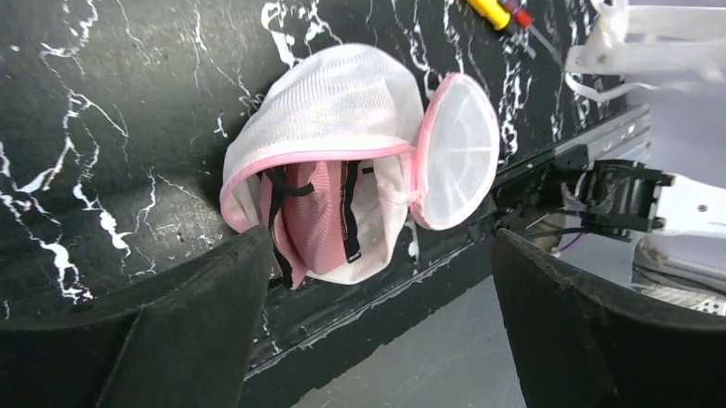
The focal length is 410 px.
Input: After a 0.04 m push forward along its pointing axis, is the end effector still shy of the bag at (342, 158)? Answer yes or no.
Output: yes
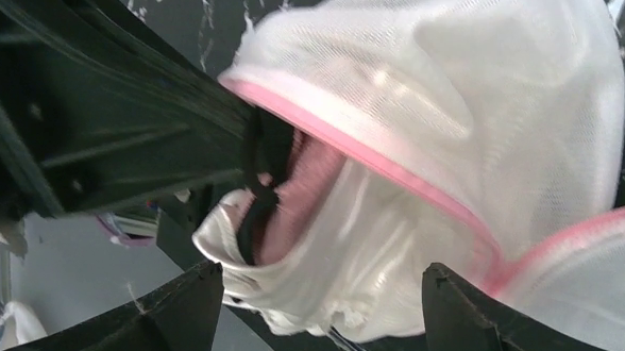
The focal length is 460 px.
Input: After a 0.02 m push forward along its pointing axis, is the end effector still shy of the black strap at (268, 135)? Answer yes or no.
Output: yes
